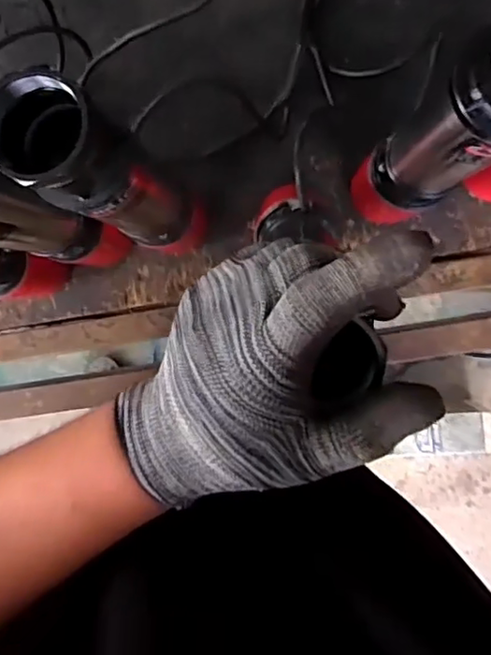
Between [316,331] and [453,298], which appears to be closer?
[316,331]

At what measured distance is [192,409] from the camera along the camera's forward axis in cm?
27.3

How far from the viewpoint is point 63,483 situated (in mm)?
307

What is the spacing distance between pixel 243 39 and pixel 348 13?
124 mm

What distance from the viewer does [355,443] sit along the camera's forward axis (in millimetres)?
264

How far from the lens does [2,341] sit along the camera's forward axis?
726 mm

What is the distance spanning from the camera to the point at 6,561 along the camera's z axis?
11.94 inches

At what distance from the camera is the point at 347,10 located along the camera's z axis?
0.665 m

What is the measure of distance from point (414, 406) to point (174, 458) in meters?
0.113

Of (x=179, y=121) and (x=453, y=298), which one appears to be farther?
(x=453, y=298)

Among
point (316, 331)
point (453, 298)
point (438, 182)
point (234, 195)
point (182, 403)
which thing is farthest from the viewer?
point (453, 298)

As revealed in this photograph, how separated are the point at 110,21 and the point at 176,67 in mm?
113

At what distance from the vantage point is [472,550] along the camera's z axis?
144.1 cm

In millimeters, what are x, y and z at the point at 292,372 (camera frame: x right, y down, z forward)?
(17, 16, 240)

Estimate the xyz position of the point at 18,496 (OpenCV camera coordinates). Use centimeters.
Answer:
(-11.8, 8.6, 31.2)

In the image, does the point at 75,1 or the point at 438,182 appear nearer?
the point at 438,182

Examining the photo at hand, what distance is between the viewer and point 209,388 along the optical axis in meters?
0.256

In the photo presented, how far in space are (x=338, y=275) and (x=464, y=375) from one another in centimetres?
137.6

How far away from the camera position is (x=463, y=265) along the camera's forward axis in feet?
2.281

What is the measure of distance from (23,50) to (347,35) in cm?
39.4

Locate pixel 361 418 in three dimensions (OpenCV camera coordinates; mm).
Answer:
(47, 36, 262)

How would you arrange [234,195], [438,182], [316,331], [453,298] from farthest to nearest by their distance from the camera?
[453,298]
[234,195]
[438,182]
[316,331]
